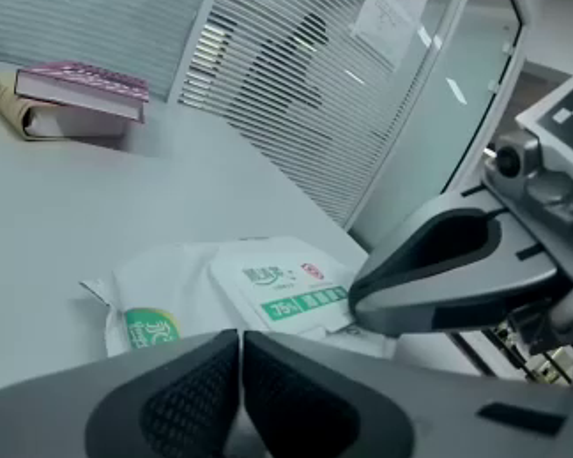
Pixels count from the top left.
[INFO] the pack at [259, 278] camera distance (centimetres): 14.3
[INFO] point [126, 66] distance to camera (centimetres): 61.4
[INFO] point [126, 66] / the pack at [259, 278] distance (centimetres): 82.7
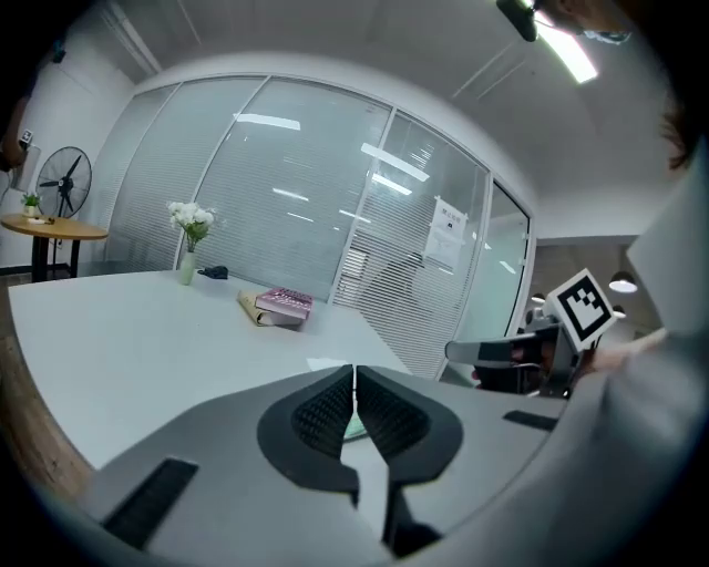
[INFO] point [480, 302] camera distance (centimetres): 152.5
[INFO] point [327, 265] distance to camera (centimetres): 102.6
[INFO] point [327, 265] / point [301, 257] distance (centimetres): 16.4
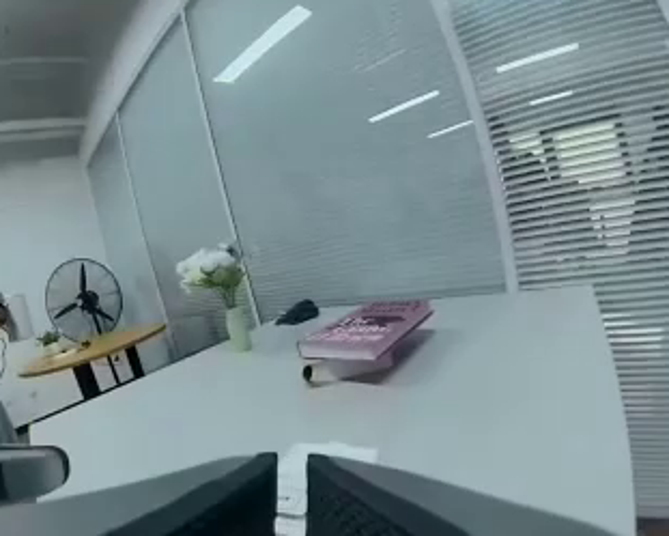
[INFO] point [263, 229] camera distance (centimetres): 138.0
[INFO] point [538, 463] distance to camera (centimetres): 24.9
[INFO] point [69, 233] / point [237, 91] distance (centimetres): 265.1
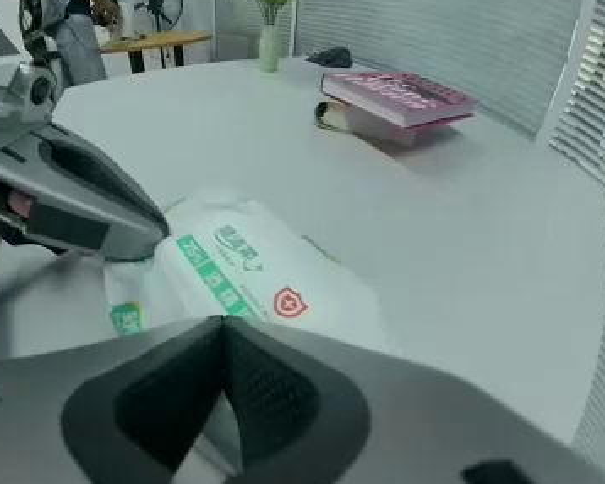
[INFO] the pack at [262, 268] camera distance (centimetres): 13.8
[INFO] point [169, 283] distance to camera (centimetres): 12.3
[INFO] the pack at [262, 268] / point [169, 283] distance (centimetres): 5.0
